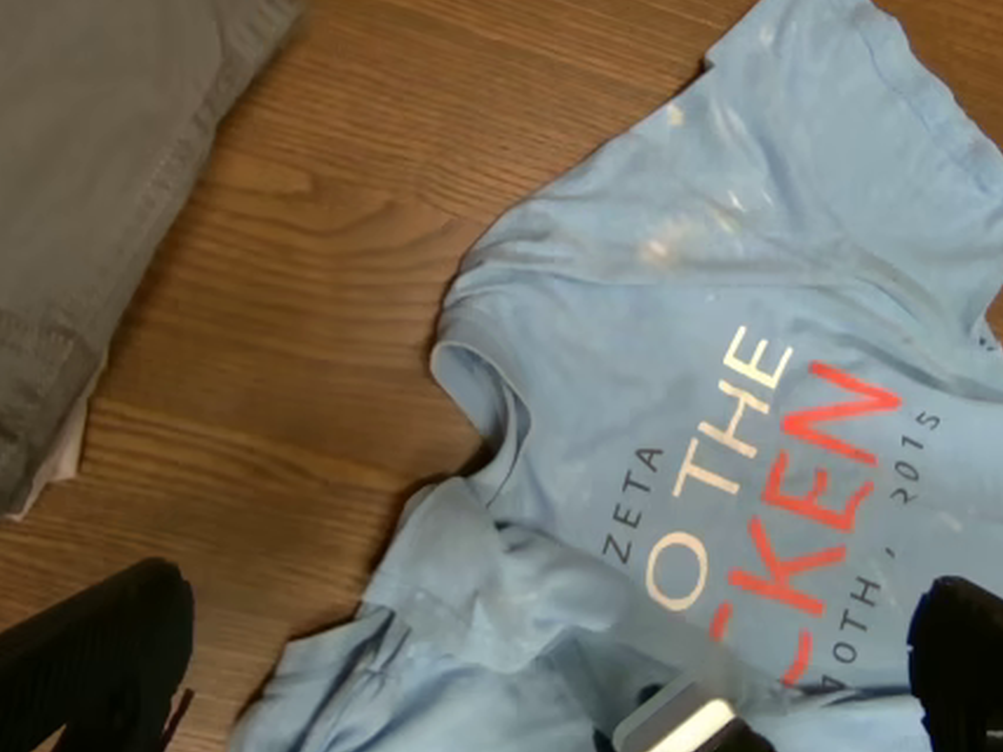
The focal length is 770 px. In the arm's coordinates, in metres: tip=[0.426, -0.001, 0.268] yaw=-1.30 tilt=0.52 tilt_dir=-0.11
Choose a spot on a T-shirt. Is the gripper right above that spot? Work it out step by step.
T-shirt: pixel (729, 377)
Going straight down, the gripper lands at: (435, 417)
Gap right in the picture ~ 0.146 m
Gap up in the picture ~ 0.020 m
Picture right, in the arm's axes = (cos(yaw), sin(yaw)) = (cos(-1.30), sin(-1.30)) = (0.267, -0.964)
Picture up, in the arm's axes = (-sin(yaw), cos(yaw)) = (0.964, 0.267)
Move = gap right * picture right + gap up * picture up = 0.146 * (0.267, -0.964) + 0.020 * (0.964, 0.267) = (0.058, -0.135) m
New position = tip + move = (0.426, -0.001) + (0.058, -0.135) = (0.484, -0.136) m
Length of the move = sqrt(0.058**2 + (-0.135)**2) = 0.147 m
Lined up (within 0.02 m)? 0.147 >= 0.02, so no
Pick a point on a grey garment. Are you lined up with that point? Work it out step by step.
Grey garment: pixel (41, 45)
Going straight down, the gripper lands at: (435, 417)
Gap right in the picture ~ -0.144 m
Gap up in the picture ~ 0.136 m
Picture right, in the arm's axes = (cos(yaw), sin(yaw)) = (cos(-1.30), sin(-1.30)) = (0.267, -0.964)
Picture up, in the arm's axes = (-sin(yaw), cos(yaw)) = (0.964, 0.267)
Move = gap right * picture right + gap up * picture up = -0.144 * (0.267, -0.964) + 0.136 * (0.964, 0.267) = (0.093, 0.175) m
New position = tip + move = (0.426, -0.001) + (0.093, 0.175) = (0.519, 0.174) m
Length of the move = sqrt(0.093**2 + 0.175**2) = 0.198 m
Lined up (within 0.02 m)? 0.198 >= 0.02, so no
